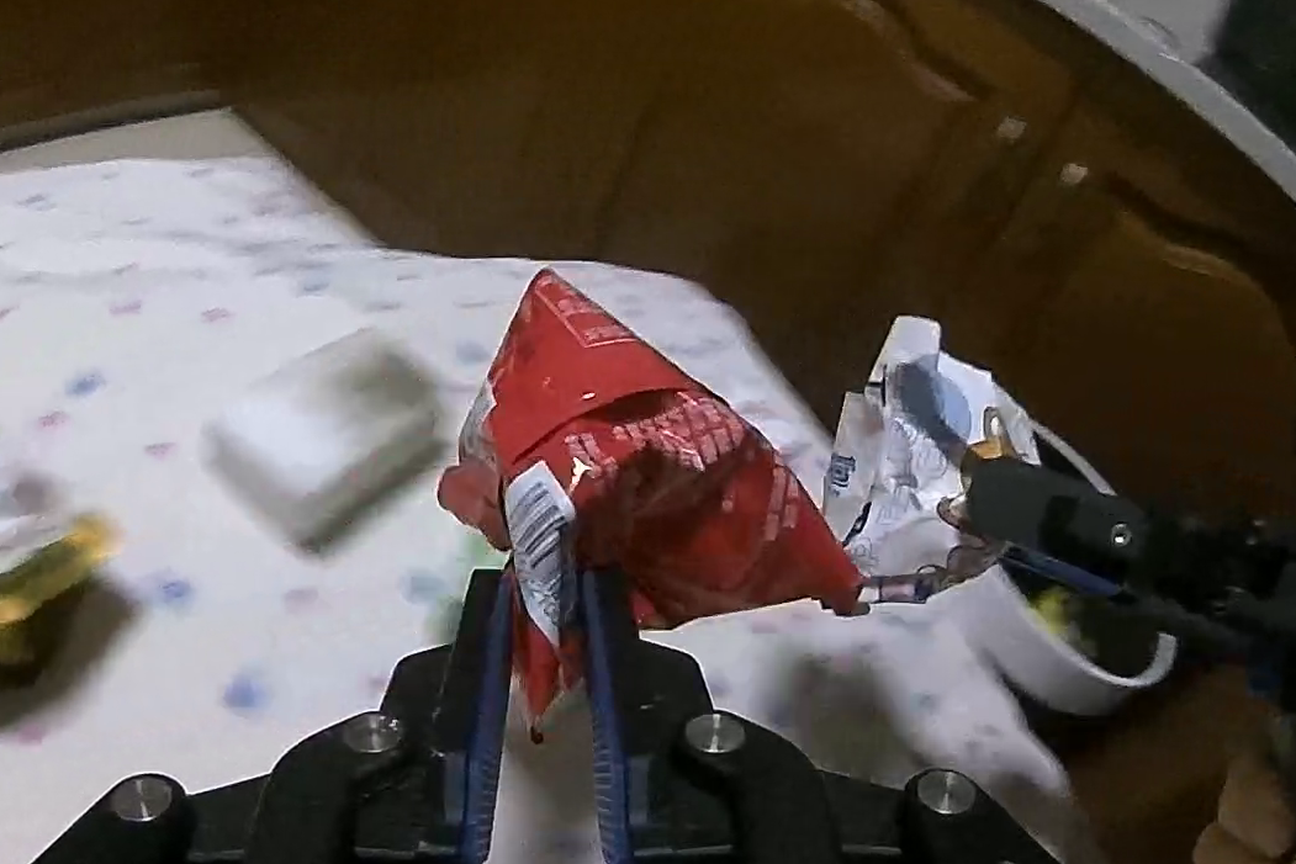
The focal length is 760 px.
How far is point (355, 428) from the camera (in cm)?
25.0
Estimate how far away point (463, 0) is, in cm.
92.5
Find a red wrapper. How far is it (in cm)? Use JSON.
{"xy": [591, 452], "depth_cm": 11.6}
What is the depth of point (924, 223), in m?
0.64
